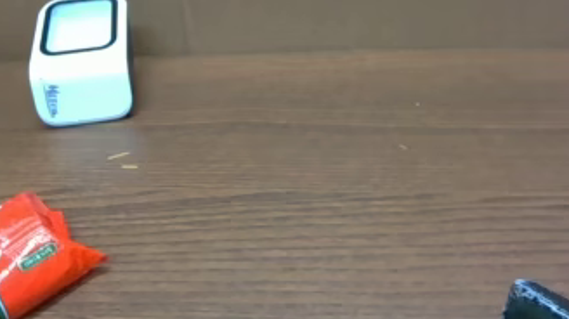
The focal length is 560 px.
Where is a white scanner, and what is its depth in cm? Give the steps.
Position in the image: (80, 58)
Edges: (31, 64), (129, 56)
Span in the image = √((129 − 31)² + (64 − 56)²) = 98 px
Real span ≈ 9.0 cm
Distance from the camera = focal length × real span / span in the image = 560 × 9.0 / 98 = 51.4 cm
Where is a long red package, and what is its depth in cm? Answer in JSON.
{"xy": [23, 255], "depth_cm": 32.5}
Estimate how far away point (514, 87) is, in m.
0.511
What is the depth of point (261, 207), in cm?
39.7
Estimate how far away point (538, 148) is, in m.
0.425
